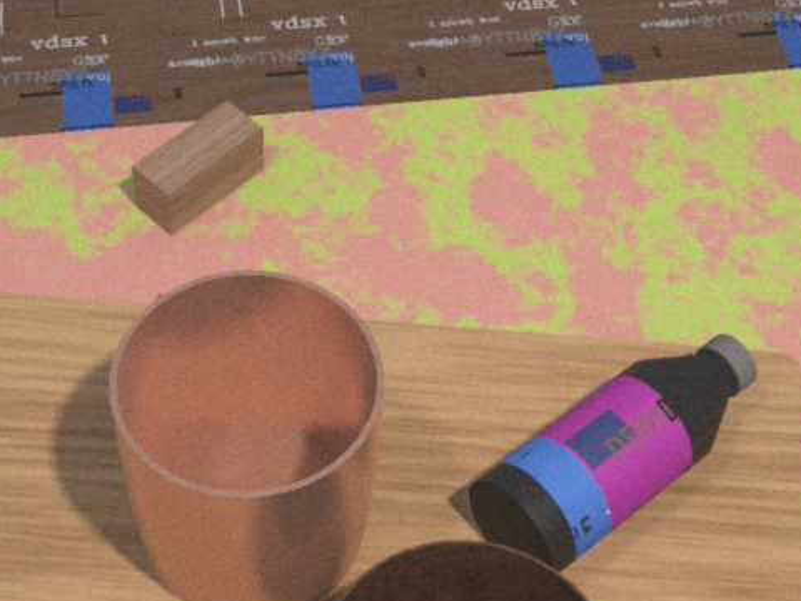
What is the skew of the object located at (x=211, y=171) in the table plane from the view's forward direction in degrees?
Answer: 40
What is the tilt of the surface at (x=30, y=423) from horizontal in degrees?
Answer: 0
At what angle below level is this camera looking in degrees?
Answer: 53
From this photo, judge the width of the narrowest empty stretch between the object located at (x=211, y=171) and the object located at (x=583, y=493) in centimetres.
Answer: 24
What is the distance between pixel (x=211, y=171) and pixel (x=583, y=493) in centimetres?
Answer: 28
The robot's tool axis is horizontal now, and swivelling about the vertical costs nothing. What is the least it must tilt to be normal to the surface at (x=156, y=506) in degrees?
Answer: 1
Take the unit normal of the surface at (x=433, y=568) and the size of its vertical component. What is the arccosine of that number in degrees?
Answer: 89
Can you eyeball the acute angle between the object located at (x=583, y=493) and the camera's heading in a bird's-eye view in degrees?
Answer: 46
